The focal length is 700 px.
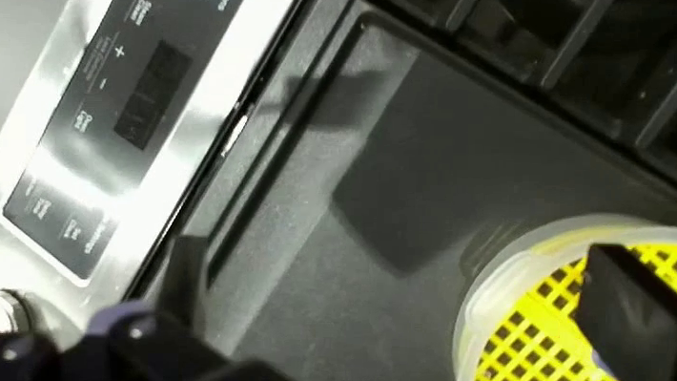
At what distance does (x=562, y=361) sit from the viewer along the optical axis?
1.315ft

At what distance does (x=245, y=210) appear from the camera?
16.26 inches

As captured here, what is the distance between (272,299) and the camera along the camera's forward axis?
422mm

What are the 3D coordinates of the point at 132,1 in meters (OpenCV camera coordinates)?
(-0.132, -0.120, 0.436)

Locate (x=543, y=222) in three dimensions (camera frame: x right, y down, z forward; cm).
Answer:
(11.5, 1.8, 40.9)

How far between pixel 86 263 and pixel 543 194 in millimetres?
289

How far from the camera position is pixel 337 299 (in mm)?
420

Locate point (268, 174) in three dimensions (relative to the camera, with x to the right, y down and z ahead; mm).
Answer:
(-42, -10, 409)

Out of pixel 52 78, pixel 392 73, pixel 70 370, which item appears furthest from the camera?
pixel 52 78

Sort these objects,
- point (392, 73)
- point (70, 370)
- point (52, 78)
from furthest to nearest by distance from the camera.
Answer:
point (52, 78), point (392, 73), point (70, 370)

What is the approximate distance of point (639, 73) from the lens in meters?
0.42

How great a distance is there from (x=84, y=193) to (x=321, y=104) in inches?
6.86

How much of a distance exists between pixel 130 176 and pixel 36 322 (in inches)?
4.85

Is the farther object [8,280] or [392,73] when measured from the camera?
[8,280]

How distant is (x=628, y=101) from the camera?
1.383ft

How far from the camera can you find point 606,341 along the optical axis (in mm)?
155

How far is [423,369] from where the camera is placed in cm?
42.6

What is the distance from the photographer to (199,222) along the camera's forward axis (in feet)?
1.35

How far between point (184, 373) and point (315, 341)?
332 millimetres

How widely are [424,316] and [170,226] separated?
16.6 centimetres

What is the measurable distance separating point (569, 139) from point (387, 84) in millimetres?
104
